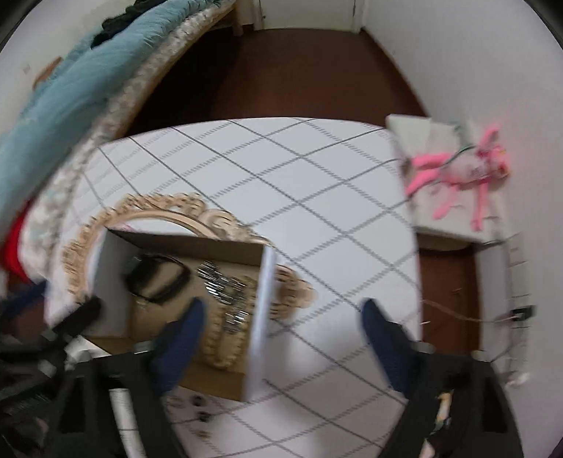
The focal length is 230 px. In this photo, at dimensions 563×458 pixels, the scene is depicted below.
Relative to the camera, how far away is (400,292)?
0.685ft

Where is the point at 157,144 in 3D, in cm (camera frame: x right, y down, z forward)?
(-20.0, -13.8, 31.0)

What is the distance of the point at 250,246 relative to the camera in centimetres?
17.1

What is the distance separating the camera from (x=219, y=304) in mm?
214

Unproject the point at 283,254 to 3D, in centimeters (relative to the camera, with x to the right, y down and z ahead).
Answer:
(0.2, 2.6, 23.3)

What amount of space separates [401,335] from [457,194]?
678 millimetres

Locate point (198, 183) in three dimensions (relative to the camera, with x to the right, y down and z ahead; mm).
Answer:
(-107, -59, 273)

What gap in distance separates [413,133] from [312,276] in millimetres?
647

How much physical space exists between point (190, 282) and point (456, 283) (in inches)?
31.84

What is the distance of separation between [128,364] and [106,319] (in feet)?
0.598

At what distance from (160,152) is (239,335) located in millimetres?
288

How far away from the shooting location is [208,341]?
0.658 feet

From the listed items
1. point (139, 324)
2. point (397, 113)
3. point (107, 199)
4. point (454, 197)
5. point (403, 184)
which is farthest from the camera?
point (397, 113)

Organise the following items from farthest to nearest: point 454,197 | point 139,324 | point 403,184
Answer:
point 454,197 → point 403,184 → point 139,324

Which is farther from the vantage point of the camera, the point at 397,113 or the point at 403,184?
the point at 397,113

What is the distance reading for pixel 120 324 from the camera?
0.641 feet

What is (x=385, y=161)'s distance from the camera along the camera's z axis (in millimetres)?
270

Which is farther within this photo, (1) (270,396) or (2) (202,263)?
(2) (202,263)

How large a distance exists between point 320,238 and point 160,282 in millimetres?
186

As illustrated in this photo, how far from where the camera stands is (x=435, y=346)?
533 millimetres

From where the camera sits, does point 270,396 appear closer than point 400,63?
Yes

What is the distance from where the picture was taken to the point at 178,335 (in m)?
0.078

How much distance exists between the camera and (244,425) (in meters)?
0.166
